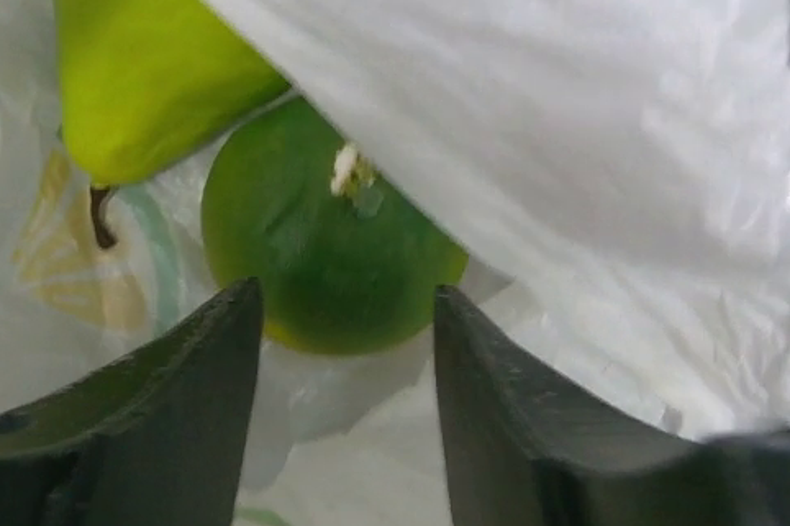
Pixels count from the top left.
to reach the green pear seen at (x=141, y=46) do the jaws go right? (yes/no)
No.
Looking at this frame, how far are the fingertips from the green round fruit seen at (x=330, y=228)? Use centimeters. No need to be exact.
Approx. 3 cm.
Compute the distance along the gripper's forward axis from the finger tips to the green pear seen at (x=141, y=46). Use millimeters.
Approx. 66 mm.
